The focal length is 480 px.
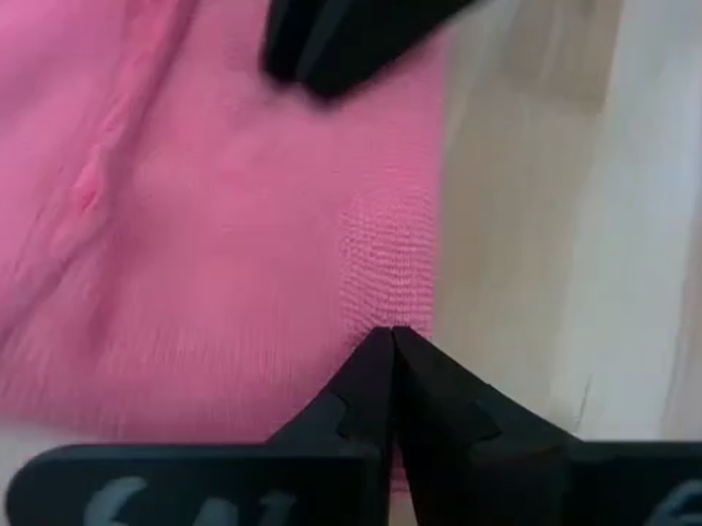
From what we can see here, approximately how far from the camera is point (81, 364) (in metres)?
0.097

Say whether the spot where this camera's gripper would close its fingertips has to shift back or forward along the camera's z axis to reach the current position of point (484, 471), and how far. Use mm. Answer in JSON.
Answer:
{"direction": "back", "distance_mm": 57}

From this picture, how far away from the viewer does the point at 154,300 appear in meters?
0.105

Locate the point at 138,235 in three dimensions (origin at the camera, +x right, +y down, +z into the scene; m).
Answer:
(-0.049, -0.006, 0.109)

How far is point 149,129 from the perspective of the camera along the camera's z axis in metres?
0.119

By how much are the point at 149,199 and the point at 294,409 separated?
60 mm

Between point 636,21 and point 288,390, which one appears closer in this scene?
point 288,390

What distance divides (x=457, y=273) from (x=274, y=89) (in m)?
0.070

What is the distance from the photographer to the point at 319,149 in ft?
0.408

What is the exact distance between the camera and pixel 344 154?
0.408ft

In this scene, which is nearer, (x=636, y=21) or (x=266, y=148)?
(x=266, y=148)

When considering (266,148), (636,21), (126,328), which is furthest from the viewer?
(636,21)

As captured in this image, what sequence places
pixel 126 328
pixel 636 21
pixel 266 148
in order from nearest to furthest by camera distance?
pixel 126 328 < pixel 266 148 < pixel 636 21

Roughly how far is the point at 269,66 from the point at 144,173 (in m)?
0.045

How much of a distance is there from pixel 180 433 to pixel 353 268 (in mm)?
53

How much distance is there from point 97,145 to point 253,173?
37 mm

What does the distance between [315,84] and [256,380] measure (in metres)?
0.079

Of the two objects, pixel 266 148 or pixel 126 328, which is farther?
pixel 266 148

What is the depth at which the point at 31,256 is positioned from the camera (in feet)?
0.330

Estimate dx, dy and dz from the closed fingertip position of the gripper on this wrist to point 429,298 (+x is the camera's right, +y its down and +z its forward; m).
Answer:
(0.010, -0.012, 0.004)

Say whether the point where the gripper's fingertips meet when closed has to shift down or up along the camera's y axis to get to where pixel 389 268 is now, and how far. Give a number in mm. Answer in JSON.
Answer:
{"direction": "up", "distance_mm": 19}

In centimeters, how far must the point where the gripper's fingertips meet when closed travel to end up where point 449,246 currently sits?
3.2

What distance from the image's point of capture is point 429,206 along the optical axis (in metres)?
0.121

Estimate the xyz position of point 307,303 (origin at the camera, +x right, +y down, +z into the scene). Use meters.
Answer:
(-0.010, 0.009, 0.110)

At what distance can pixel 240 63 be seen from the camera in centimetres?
13.0

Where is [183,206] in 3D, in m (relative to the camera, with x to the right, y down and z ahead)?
(-0.040, -0.014, 0.114)

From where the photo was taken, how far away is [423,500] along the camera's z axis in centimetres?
7.8
